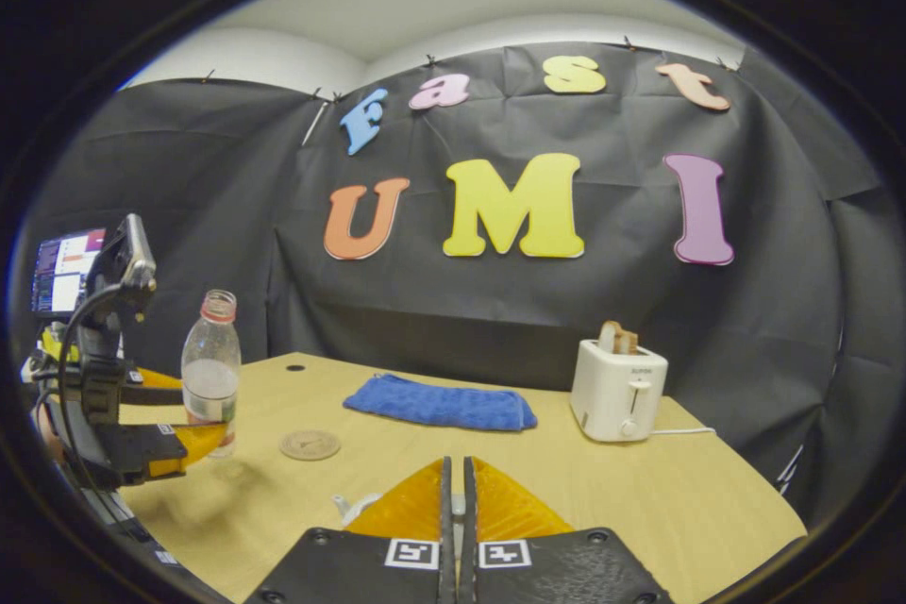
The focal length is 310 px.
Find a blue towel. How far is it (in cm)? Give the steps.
Pixel: (435, 404)
Endpoints: (356, 392), (535, 417)
Span in pixels = sqrt((535 - 356)^2 + (417 - 392)^2) = 181 px
Physical span: about 35.8 cm
Depth = focal length * physical span / span in pixels = 310 * 35.8 / 181 = 61.3 cm
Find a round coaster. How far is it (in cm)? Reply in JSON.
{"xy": [309, 444], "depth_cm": 40.5}
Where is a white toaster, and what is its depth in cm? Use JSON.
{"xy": [614, 390], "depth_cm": 44.4}
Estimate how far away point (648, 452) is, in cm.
41.2
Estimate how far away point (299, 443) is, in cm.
40.3
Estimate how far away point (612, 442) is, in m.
0.460
